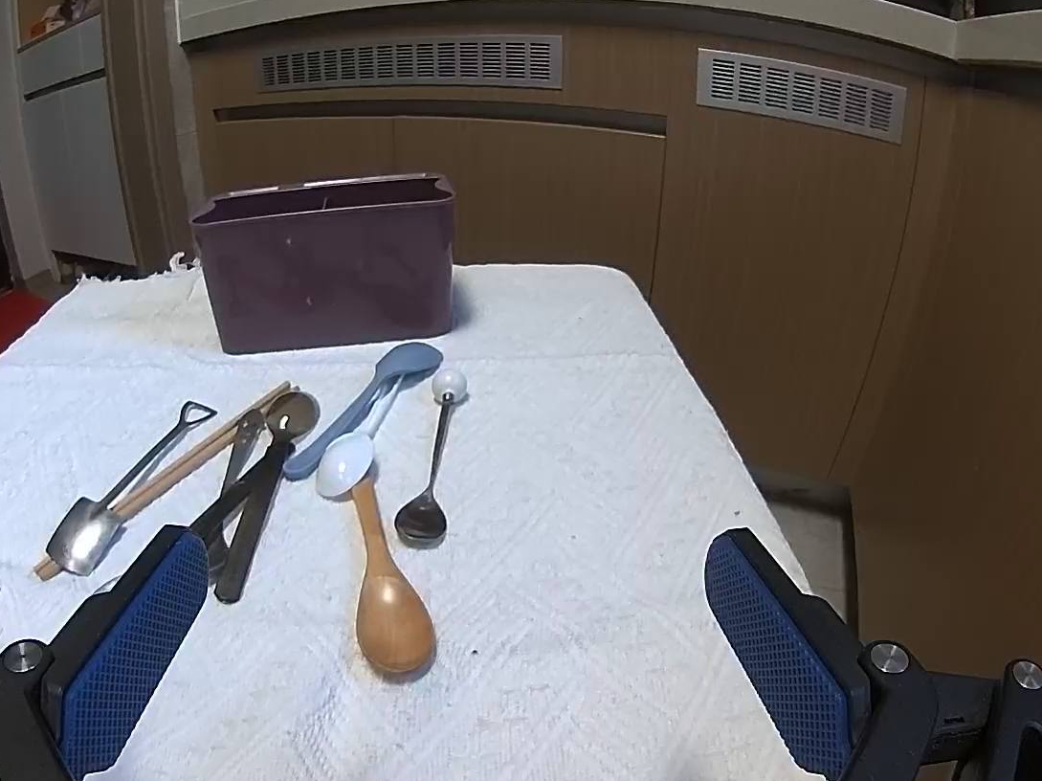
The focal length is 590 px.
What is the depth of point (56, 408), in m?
0.366
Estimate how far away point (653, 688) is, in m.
0.193
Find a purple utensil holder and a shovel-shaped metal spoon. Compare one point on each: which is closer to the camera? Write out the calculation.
Purple utensil holder: at (348, 261), depth: about 40.5 cm
Shovel-shaped metal spoon: at (82, 537), depth: about 25.1 cm
Compare the depths: 25.1 < 40.5
Closer: shovel-shaped metal spoon
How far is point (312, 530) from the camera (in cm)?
27.5
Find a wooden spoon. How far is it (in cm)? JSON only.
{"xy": [396, 636], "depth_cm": 20.7}
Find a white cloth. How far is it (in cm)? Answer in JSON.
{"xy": [587, 758], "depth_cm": 17.0}
